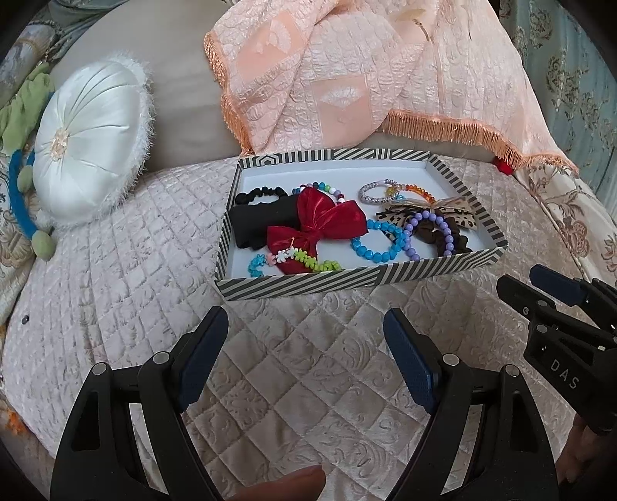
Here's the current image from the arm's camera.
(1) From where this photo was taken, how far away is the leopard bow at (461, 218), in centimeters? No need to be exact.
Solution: 26
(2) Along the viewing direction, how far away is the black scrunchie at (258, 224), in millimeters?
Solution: 240
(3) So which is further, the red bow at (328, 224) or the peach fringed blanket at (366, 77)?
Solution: peach fringed blanket
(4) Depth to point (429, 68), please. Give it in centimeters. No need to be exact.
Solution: 30
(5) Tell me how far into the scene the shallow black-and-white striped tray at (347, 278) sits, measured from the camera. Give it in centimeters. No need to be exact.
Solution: 21
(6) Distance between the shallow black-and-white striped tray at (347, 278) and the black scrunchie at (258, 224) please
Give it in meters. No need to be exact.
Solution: 0.11
